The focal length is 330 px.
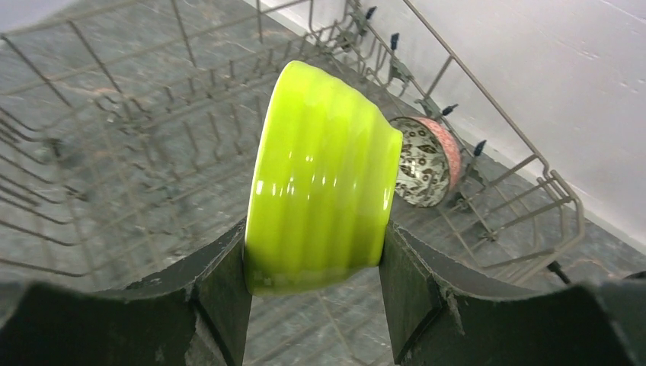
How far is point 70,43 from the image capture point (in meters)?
0.535

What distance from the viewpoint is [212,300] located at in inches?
3.21

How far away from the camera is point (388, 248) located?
0.392 ft

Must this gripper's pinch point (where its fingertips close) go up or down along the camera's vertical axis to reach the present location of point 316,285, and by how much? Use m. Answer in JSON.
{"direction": "down", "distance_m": 0.021}

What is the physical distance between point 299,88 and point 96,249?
0.423 m

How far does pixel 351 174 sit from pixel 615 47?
41.6 centimetres

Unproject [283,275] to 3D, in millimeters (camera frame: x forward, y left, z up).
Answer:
(116, 14, -32)

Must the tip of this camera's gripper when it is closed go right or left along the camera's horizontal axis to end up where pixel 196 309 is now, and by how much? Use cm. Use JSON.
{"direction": "left", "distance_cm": 2.6}

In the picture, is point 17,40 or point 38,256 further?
point 17,40

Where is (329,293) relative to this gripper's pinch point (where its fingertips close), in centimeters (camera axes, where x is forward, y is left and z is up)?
(26.7, -1.2, -12.2)

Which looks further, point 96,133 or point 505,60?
point 96,133

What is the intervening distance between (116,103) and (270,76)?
240 millimetres

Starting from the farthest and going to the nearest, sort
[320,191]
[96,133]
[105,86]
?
[105,86], [96,133], [320,191]

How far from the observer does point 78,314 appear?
0.137ft

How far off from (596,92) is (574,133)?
68mm

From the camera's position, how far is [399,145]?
130mm

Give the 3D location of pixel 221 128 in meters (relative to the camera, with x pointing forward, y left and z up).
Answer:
(0.497, 0.151, 0.084)

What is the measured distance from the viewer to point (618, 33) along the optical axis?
0.344m

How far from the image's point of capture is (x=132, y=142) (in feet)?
1.558

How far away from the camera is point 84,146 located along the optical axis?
0.466 metres

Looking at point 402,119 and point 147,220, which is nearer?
point 402,119

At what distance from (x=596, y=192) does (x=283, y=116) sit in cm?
57.7

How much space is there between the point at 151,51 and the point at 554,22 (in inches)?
22.71

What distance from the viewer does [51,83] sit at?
1.647ft

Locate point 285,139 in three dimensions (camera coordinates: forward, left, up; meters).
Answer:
(0.108, 0.012, 0.014)

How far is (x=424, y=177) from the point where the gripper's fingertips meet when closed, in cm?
32.7

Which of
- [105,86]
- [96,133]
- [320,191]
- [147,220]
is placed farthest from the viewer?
[105,86]
